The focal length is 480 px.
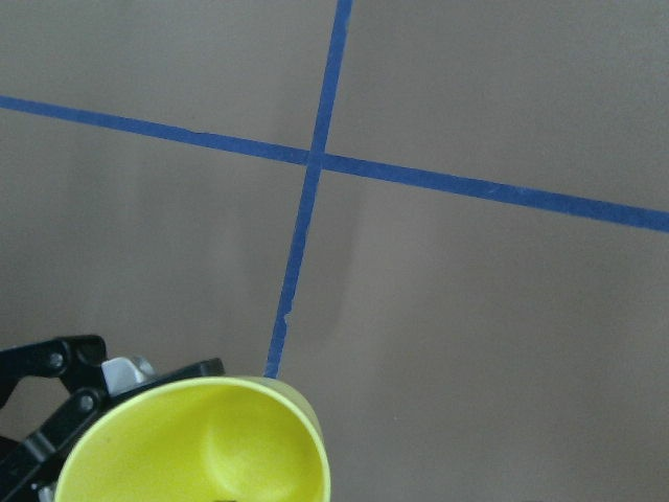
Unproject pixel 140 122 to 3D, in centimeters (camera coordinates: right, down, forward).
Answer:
(-14.2, -9.2, 35.2)

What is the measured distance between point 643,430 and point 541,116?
0.564ft

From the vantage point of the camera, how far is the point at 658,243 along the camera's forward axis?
24.2 cm

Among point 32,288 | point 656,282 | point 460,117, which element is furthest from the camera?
point 32,288

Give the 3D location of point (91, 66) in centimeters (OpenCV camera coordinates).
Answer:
(-18.6, -14.0, 36.8)

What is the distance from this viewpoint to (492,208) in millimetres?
270

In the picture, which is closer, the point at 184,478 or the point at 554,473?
the point at 184,478

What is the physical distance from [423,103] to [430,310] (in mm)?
121

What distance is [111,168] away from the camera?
36.4 cm

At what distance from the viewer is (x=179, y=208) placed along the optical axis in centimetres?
34.3

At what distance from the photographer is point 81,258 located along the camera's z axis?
37.7 centimetres

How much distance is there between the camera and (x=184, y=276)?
34.3 centimetres

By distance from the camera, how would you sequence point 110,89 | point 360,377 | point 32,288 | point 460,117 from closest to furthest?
point 460,117 → point 360,377 → point 110,89 → point 32,288

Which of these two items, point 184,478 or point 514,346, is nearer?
point 184,478

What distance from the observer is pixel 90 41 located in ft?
1.206

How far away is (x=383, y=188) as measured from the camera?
11.45 inches

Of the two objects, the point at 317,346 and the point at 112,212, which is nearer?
the point at 317,346

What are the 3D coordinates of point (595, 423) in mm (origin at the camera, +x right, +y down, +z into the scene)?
(138, 92, 255)

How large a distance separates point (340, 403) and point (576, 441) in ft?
0.442

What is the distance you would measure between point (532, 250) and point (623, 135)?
7.3 centimetres

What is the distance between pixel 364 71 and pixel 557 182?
129 millimetres

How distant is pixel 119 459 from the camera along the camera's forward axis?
0.529ft

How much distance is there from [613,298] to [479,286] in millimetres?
67
